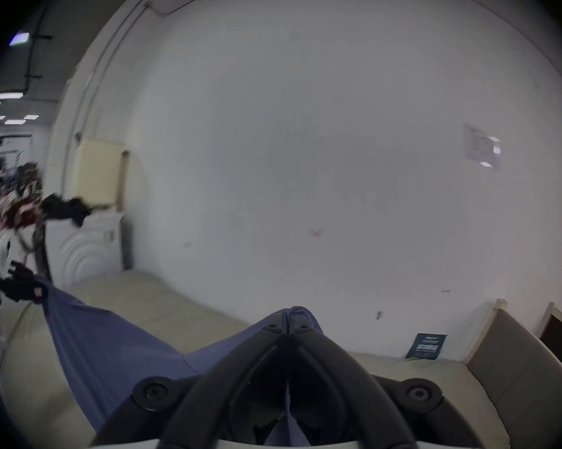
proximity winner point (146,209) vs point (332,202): point (332,202)
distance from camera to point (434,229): 22.2 in
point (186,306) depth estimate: 32.0 in
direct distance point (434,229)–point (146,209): 60.6 in
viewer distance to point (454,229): 21.0 in
